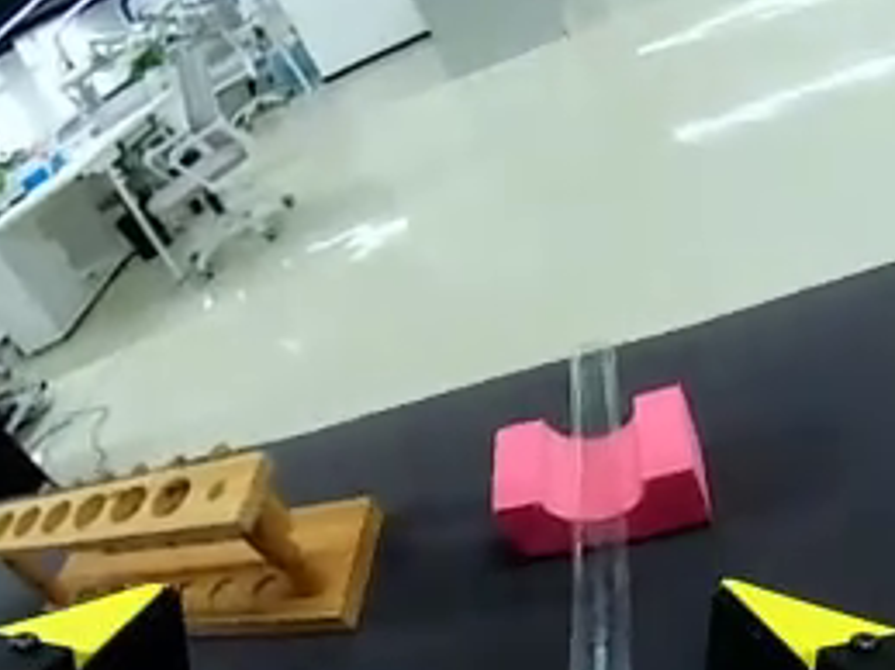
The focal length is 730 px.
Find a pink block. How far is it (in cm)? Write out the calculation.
Position in the image: (637, 474)
Edges: (491, 501), (699, 452)
Size in pixels = √((699 − 491)² + (501 − 452)²) = 214 px
Actual size ≈ 8.1 cm
Depth = focal length × actual size ÷ size in pixels = 730 × 8.1 ÷ 214 = 27.6 cm
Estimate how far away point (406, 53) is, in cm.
490.1
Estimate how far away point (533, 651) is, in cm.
25.8
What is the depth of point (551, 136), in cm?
278.1
